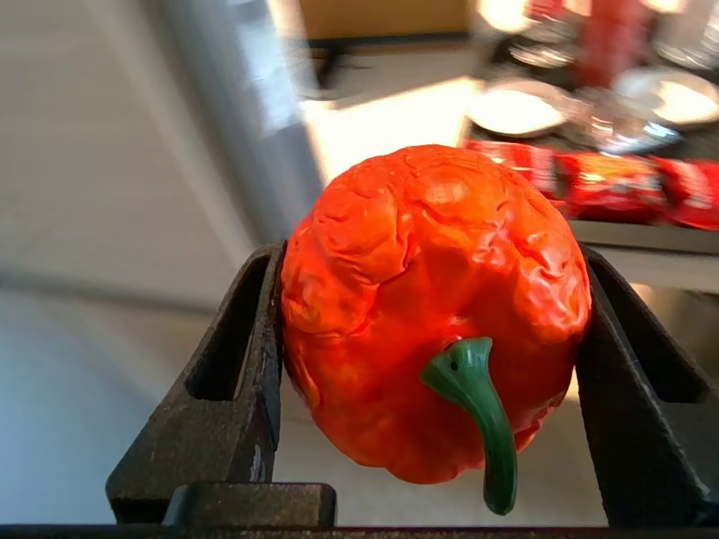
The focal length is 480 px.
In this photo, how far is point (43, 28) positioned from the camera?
0.29 m

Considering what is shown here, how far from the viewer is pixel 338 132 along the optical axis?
2.098 feet

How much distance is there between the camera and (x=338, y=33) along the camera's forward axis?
0.72 metres

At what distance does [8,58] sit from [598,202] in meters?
0.46

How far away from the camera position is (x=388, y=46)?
743mm

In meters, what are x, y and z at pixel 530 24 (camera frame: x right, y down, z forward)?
(0.251, -0.358, 0.693)

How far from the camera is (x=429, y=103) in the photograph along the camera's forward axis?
64.9cm

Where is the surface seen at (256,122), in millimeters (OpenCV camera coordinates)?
(-66, -96, 322)

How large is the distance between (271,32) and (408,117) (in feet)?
1.12

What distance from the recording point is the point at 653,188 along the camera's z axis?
0.43m

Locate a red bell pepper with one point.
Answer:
(429,314)

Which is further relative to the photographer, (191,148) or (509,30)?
(509,30)

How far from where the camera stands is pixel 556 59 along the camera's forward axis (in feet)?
2.11

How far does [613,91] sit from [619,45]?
58 millimetres

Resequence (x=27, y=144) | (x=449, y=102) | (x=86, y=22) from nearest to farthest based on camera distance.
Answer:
(x=86, y=22), (x=27, y=144), (x=449, y=102)

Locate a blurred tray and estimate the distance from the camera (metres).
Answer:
(654, 233), 0.409 metres

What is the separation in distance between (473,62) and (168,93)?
20.43 inches

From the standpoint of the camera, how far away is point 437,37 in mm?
720
